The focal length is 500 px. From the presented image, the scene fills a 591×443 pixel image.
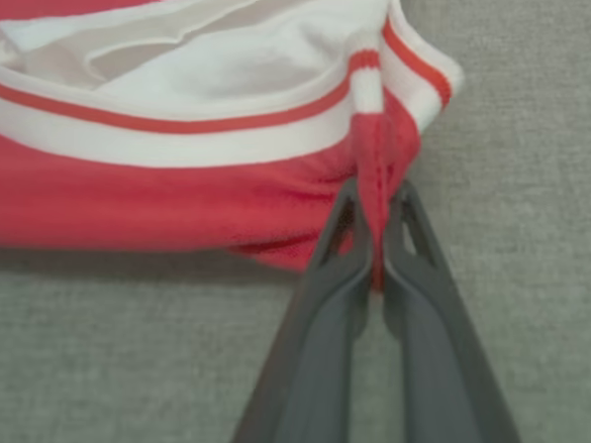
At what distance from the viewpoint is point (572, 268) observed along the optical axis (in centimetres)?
10.9

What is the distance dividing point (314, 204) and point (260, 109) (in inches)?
1.22

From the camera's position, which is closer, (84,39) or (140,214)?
(140,214)

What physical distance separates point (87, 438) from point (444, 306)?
0.086 m

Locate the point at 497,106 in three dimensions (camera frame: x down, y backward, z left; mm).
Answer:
(-34, -136, -59)

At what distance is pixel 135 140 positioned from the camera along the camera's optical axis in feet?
0.440

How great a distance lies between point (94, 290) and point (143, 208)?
2.4 cm

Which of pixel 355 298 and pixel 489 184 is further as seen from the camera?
pixel 489 184

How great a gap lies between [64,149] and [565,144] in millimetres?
135

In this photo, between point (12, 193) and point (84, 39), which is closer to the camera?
point (12, 193)

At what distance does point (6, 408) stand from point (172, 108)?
7.8 cm

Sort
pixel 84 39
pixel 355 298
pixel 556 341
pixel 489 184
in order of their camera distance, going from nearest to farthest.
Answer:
pixel 355 298, pixel 556 341, pixel 489 184, pixel 84 39

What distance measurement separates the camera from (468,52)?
0.491 feet

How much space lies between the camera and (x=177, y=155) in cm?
12.9

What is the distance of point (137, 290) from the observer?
13.1cm

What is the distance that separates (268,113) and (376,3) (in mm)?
54

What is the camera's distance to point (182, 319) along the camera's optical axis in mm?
125

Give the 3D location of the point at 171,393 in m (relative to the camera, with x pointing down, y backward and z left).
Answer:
(0.037, -0.117, 0.026)

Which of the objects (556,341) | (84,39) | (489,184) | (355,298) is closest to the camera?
(355,298)

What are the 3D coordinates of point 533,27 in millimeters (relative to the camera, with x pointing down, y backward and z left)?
(-65, -151, -80)

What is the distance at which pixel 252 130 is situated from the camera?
0.412 feet

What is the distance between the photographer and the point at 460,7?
0.534 feet

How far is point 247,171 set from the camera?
0.398ft
